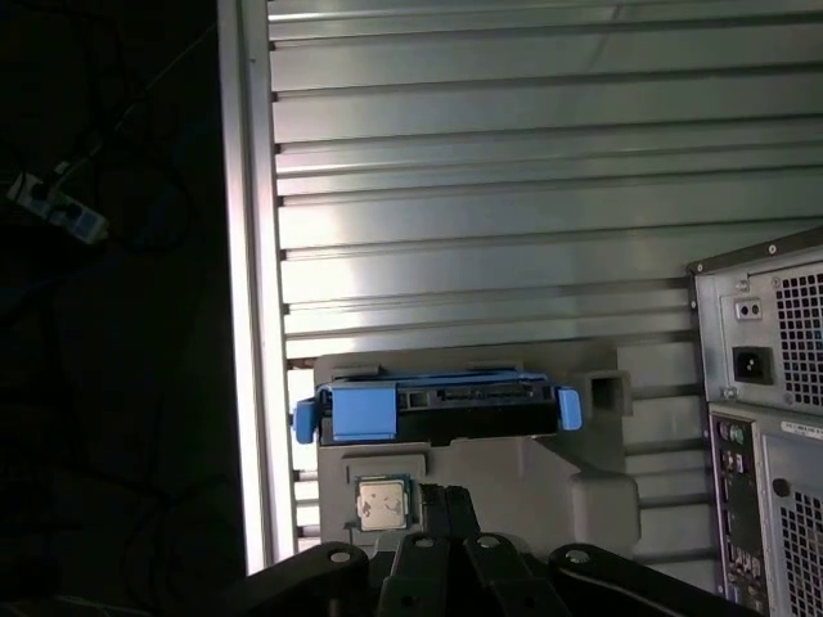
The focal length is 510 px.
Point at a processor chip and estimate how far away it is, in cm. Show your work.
Pixel: (381, 495)
Endpoints: (356, 504), (408, 504)
Span in the image = 408 − 356 = 52 px
Real span ≈ 3.5 cm
Depth = focal length × real span / span in the image = 510 × 3.5 / 52 = 34.3 cm
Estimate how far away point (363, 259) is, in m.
0.372
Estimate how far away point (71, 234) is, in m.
1.177
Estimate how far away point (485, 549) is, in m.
0.108
